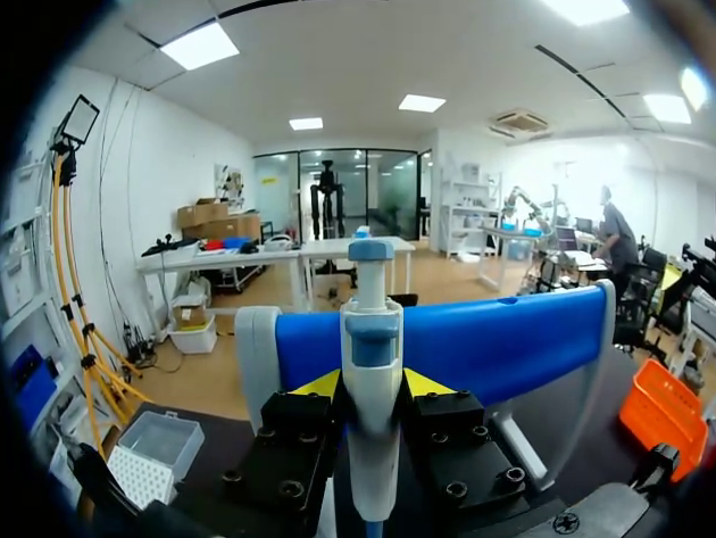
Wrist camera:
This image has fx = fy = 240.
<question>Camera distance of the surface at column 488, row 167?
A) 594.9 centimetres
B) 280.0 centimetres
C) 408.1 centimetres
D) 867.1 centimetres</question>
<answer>C)</answer>
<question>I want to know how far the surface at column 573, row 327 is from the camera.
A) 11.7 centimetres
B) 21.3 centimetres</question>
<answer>A)</answer>
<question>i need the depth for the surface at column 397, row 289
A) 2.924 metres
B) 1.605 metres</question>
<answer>A)</answer>
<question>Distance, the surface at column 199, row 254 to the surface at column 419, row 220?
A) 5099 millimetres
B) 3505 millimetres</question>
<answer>A)</answer>
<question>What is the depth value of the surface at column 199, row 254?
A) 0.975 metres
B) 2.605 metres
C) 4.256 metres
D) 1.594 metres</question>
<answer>D)</answer>
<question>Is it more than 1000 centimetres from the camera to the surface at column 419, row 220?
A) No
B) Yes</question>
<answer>A)</answer>
